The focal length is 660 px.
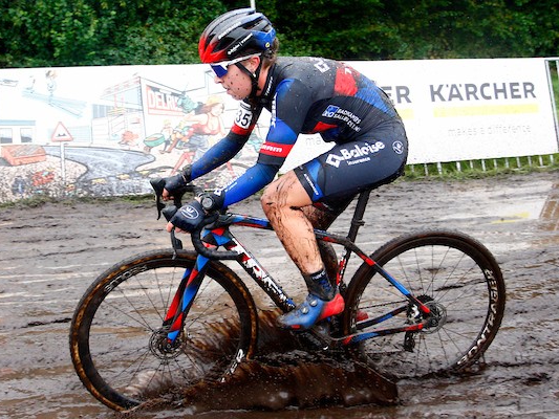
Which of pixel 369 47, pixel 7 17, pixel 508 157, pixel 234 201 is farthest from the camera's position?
pixel 369 47

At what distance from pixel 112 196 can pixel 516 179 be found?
21.5 ft

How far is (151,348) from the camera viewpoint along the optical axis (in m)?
3.65

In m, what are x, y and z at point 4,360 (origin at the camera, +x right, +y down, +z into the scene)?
(-1.82, 1.00, 4.37)

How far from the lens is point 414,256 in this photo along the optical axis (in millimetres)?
4306

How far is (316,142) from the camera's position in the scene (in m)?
10.8

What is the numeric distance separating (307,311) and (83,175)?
728 cm

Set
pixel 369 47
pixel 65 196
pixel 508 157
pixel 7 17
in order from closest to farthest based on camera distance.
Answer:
pixel 65 196, pixel 508 157, pixel 7 17, pixel 369 47

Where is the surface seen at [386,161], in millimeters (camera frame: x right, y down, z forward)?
(605, -270, 3751)

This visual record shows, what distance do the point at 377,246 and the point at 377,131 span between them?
10.9 feet

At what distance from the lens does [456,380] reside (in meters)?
4.00

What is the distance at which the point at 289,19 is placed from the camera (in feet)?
64.8

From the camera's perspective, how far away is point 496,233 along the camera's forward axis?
24.3ft

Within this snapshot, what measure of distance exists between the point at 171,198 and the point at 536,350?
8.32ft

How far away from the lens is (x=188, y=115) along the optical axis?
10726 millimetres

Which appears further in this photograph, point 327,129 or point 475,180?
point 475,180

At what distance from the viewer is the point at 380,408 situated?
3642mm

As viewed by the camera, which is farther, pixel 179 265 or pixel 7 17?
pixel 7 17

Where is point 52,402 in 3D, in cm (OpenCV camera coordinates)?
(-129, 110, 378)

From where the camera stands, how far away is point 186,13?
17705 mm

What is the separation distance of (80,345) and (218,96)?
783cm

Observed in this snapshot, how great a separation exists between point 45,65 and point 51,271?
10932mm
